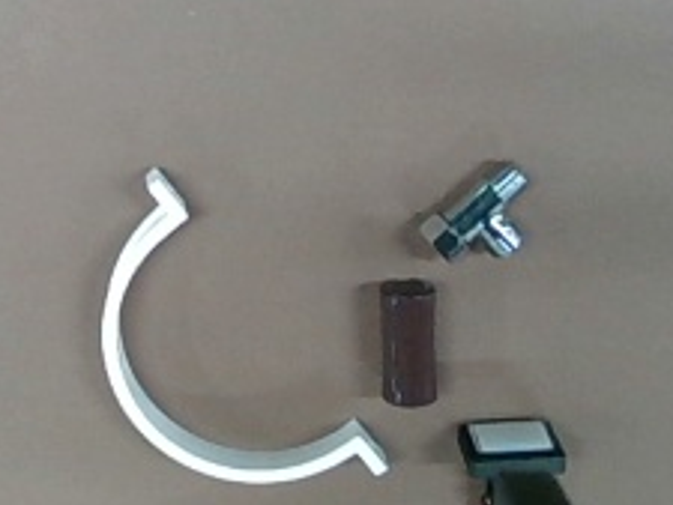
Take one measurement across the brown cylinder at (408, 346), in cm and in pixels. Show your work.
True size: about 6.5 cm
Endpoints: (408, 279), (408, 404)
Size in the image = 404 - 279 = 125 px
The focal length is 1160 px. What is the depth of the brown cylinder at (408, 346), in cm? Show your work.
Distance = focal length * true size / size in the image = 1160 * 6.5 / 125 = 60.3 cm
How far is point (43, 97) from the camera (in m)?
0.599
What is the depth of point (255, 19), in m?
0.595
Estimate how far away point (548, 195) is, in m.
0.610
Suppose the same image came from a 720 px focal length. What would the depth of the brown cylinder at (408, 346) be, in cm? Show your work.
Distance = focal length * true size / size in the image = 720 * 6.5 / 125 = 37.4 cm
